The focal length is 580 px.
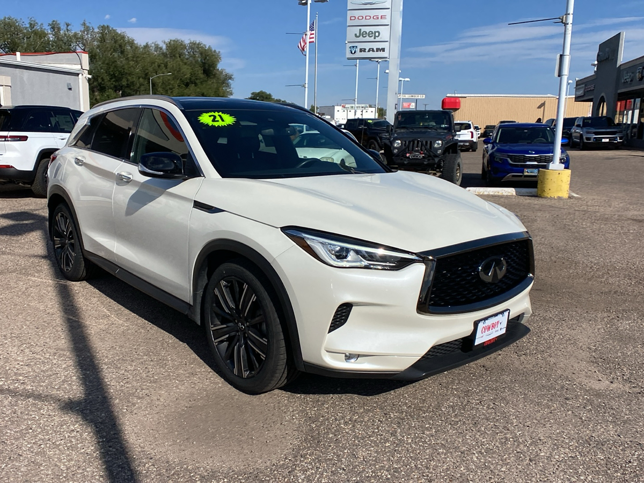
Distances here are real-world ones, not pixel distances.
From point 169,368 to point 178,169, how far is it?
1.29 metres

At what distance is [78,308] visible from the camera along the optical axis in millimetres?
4884

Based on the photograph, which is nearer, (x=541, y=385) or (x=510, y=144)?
(x=541, y=385)

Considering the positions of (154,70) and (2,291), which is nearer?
(2,291)

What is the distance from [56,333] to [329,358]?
2496mm

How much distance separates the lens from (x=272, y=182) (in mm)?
3528

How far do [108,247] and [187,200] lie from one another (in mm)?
1333

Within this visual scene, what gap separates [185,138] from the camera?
12.8ft

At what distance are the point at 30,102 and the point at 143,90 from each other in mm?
56578

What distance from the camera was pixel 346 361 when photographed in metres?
2.91

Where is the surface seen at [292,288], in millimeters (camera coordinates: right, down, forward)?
(-150, 238, 2908)

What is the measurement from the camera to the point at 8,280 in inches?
222

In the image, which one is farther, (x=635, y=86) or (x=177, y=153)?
(x=635, y=86)

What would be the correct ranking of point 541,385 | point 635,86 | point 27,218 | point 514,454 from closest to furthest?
point 514,454
point 541,385
point 27,218
point 635,86

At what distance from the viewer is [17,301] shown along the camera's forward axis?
16.5 ft

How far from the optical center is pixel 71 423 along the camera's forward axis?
3.07 m

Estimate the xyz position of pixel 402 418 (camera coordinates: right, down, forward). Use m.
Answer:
(0.44, 0.97, 3.18)

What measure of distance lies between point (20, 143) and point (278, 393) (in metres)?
9.03

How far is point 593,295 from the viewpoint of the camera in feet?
17.8

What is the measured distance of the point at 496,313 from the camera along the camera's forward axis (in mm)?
3202

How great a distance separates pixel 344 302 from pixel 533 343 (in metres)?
2.09

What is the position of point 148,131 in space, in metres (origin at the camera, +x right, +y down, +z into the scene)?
(-1.30, -0.82, 4.31)

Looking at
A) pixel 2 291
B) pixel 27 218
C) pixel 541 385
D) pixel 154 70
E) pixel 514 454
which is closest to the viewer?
pixel 514 454
